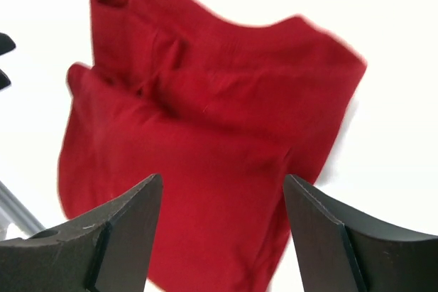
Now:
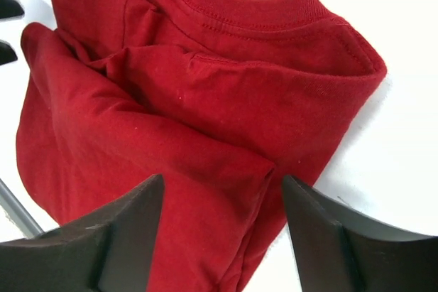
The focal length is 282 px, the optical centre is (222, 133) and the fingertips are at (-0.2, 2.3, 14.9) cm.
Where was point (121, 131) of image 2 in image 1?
[158, 138]
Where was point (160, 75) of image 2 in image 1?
[188, 90]
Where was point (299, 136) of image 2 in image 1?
[308, 121]
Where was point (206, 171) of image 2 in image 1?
[234, 165]
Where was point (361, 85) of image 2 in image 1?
[350, 76]
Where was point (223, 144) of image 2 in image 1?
[246, 138]
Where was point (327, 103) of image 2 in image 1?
[326, 92]
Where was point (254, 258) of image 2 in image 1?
[282, 239]
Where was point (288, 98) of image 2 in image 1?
[295, 93]
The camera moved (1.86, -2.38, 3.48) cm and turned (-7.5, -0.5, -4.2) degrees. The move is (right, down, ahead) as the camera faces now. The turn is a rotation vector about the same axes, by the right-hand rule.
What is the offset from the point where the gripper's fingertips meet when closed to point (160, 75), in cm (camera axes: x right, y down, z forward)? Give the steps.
In image 1: (188, 90)
Lens distortion: small
Corrected for the turn = (188, 90) rotated by (7.5, 0.5, 4.2) degrees = (194, 49)
Disparity in x = 194 - 160 = 34 px
Pixels from centre = 194 - 222 = -28 px
Depth = (focal length * move right - pixels from centre * move ahead) / disparity = (282 * 1.86 - (-28) * 3.48) / 34 = (524.52 - (-97.44)) / 34 = 621.96 / 34 = 18.3 cm
Right of the camera = (x - centre x) * depth / focal length = (160 - 222) * 18.3 / 282 = -4.0 cm
Down from the camera = (y - centre y) * depth / focal length = (75 - 133) * 18.3 / 282 = -3.8 cm
Offset = (right, down, depth) - fingertips = (-4.0, -3.8, 18.3) - (-0.2, 2.3, 14.9) = (-3.8, -6.1, 3.4) cm
Would the fingertips close on that exact spot? no
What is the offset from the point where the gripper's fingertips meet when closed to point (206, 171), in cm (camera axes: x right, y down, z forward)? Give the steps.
In image 1: (234, 165)
Lens distortion: small
Corrected for the turn = (234, 165) rotated by (7.5, 0.5, 4.2) degrees = (235, 129)
Disparity in y = 129 - 171 = -42 px
Pixels from centre = 129 - 133 = -4 px
Depth = (focal length * move down - pixels from centre * move ahead) / disparity = (282 * (-2.38) - (-4) * 3.48) / (-42) = (-671.16 - (-13.92)) / (-42) = -657.24 / (-42) = 15.6 cm
Right of the camera = (x - centre x) * depth / focal length = (206 - 222) * 15.6 / 282 = -0.9 cm
Down from the camera = (y - centre y) * depth / focal length = (171 - 133) * 15.6 / 282 = 2.1 cm
Offset = (right, down, depth) - fingertips = (-0.9, 2.1, 15.6) - (-0.2, 2.3, 14.9) = (-0.7, -0.2, 0.7) cm
Would the fingertips close on that exact spot? maybe
